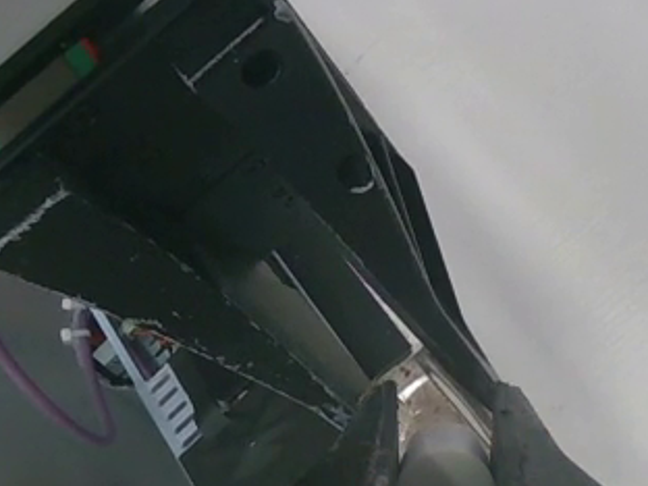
In camera coordinates, point (79, 387) has a depth of 58.8 cm.
In camera coordinates, point (140, 366) has a depth of 57.1 cm.
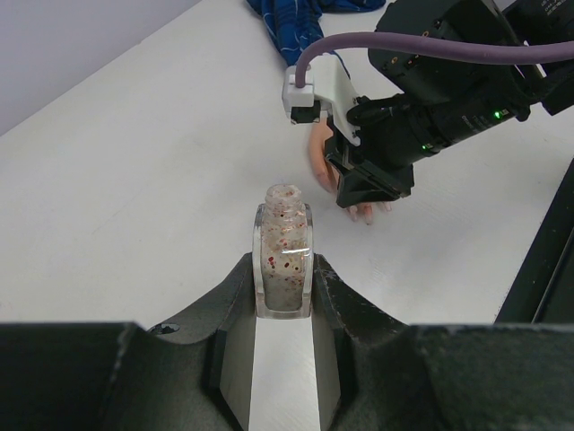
In camera coordinates, point (467, 104) has a depth of 24.7 cm.
In camera coordinates, point (114, 177) has a depth of 48.7 cm.
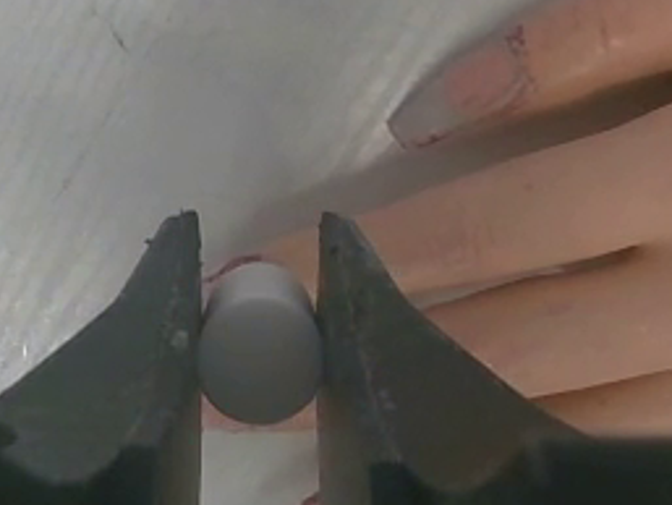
In camera coordinates, point (166, 257) has a depth of 12.3 cm.
In camera coordinates, point (3, 210) has a depth of 17.6 cm.
